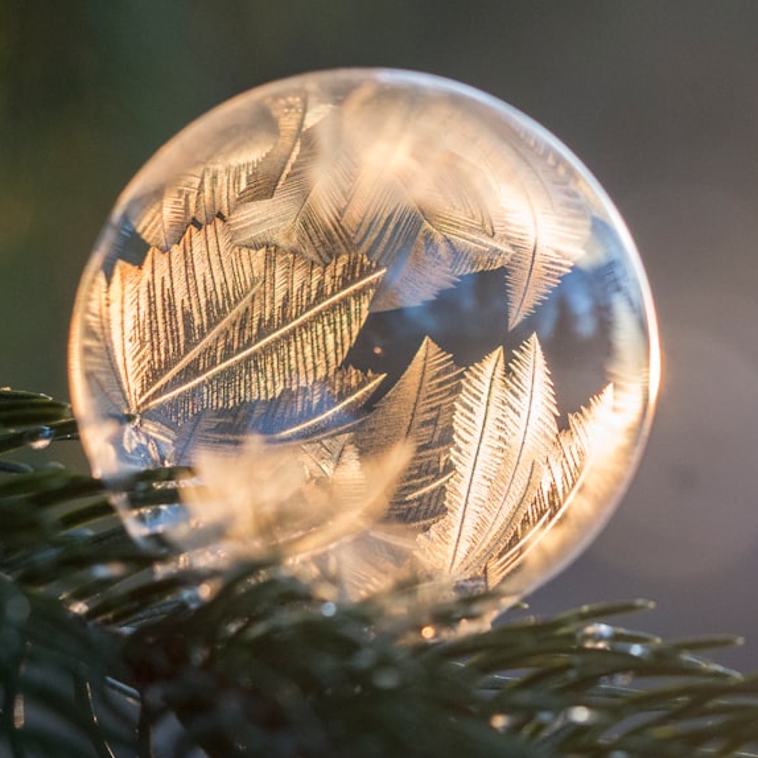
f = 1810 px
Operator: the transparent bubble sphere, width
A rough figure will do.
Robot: 2 inches.
